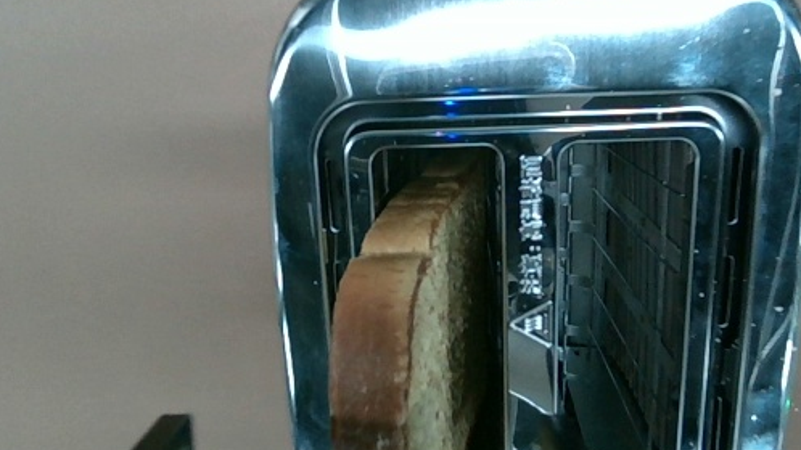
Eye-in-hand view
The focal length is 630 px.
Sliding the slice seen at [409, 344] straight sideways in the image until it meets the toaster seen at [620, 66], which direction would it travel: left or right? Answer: right
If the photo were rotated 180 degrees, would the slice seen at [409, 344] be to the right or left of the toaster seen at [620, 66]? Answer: right
